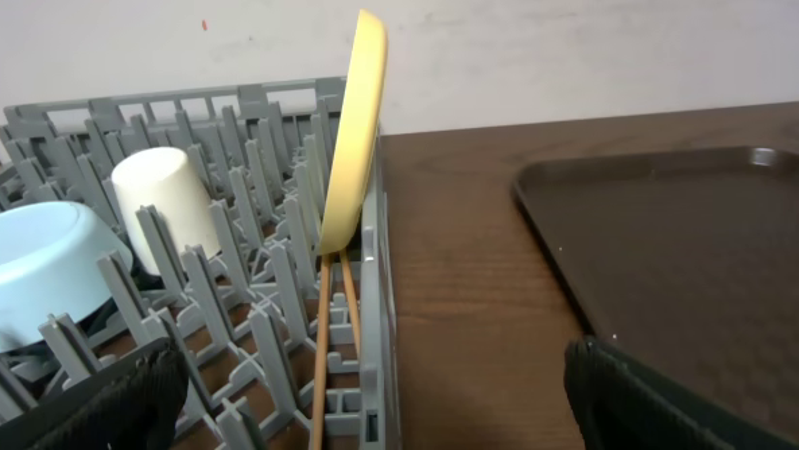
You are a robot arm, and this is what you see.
> In image terms, is the white cup left of the end effector? (Y/N)
Y
> In image terms, is the grey dish rack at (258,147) left of the end effector? (Y/N)
Y
> In image terms, is the light blue bowl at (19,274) left of the end effector? (Y/N)
Y
> Before approaching the pale yellow plate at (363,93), how far must I move horizontally and vertically to be lined up? I need it in inches.
left 0.2, up 0.8
